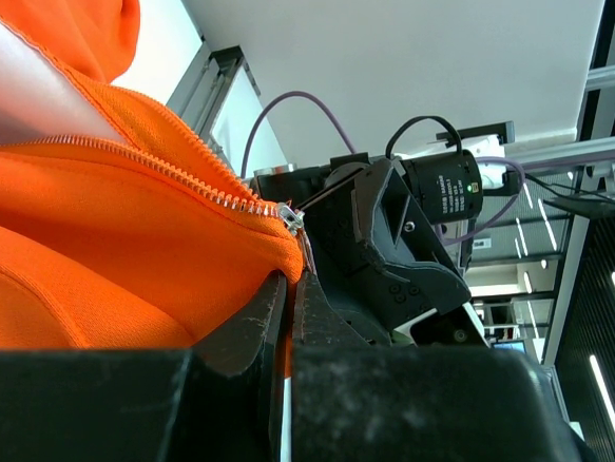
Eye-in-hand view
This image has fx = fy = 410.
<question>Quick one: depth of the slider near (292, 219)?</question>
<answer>15 centimeters.</answer>
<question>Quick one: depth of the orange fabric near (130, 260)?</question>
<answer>15 centimeters.</answer>
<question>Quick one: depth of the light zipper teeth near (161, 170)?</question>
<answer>14 centimeters.</answer>
